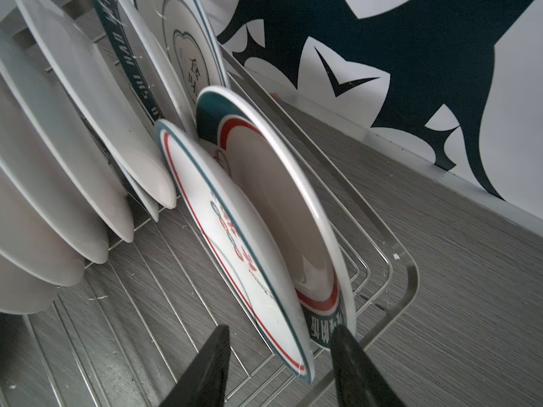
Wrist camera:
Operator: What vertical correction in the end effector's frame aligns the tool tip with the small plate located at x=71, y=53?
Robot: 10.3 cm up
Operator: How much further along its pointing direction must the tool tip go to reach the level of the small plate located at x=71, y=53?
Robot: 10.4 cm
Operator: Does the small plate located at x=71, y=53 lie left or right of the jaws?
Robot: left
